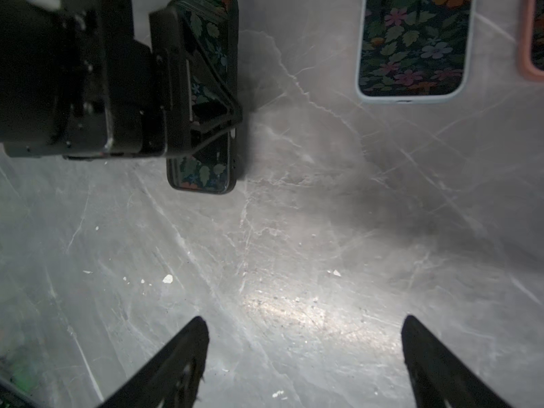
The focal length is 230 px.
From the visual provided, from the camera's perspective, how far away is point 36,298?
35.5 centimetres

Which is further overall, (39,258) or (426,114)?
(39,258)

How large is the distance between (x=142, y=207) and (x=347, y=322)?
9.37 inches

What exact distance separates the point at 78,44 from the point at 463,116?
8.48 inches

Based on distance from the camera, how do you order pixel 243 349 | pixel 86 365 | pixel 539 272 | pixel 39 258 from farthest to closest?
pixel 39 258 > pixel 86 365 > pixel 243 349 > pixel 539 272

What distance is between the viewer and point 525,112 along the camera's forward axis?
4.95 inches

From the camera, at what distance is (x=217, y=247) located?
230 millimetres

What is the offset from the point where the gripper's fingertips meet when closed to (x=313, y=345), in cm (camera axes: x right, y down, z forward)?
(2.4, 6.1, 9.3)

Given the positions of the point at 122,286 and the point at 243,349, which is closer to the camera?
the point at 243,349

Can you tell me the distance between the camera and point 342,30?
177 mm

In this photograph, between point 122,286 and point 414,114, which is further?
point 122,286

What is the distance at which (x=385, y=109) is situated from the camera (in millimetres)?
163

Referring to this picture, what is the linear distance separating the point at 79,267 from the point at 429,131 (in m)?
0.403

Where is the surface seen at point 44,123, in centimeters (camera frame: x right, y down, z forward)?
(-8.6, -2.9, 10.0)

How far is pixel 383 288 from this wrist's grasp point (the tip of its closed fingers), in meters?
0.102

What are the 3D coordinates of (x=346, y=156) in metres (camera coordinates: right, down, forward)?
(0.061, -0.036, 0.176)

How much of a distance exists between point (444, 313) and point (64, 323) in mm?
424

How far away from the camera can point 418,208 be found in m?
0.154

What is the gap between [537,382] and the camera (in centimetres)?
12.5

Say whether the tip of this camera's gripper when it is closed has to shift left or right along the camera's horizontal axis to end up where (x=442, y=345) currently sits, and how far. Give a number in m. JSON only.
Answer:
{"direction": "right", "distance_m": 0.046}

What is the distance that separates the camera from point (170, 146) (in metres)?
0.120

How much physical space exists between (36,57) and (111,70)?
2.4cm

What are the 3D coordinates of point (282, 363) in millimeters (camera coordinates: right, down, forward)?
(11, 128, 200)

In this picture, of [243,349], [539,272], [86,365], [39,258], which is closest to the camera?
[539,272]

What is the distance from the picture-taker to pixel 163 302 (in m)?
0.259

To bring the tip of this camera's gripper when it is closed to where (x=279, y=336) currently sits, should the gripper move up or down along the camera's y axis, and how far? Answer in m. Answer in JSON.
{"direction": "down", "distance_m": 0.059}

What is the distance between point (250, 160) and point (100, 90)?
12.3cm
